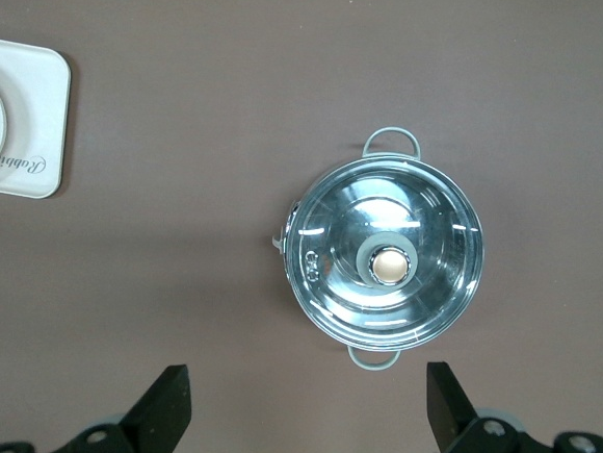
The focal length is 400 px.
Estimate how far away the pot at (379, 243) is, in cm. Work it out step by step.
Actual size ~ 24.6 cm
Opposite edges: (309, 318), (458, 187)
Size in pixels = sqrt((458 - 309)**2 + (318 - 187)**2) = 198 px
Depth = focal length * actual size / size in pixels = 400 * 24.6 / 198 = 49.7 cm
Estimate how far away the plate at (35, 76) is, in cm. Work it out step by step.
Actual size ~ 22.1 cm
Opposite edges: (35, 47), (35, 198)
Size in pixels = 198 - 47 = 151 px
Depth = focal length * actual size / size in pixels = 400 * 22.1 / 151 = 58.5 cm
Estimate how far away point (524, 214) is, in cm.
61.2
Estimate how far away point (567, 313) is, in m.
0.629
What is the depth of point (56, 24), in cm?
58.3
